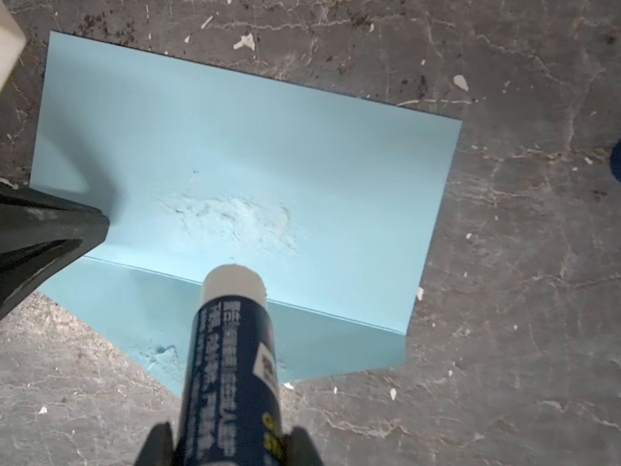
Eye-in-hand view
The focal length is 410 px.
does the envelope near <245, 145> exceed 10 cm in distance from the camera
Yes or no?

yes

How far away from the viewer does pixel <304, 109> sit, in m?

0.216

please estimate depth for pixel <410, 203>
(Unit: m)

0.231

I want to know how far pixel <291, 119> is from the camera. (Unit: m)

0.216

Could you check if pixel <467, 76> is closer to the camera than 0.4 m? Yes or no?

yes

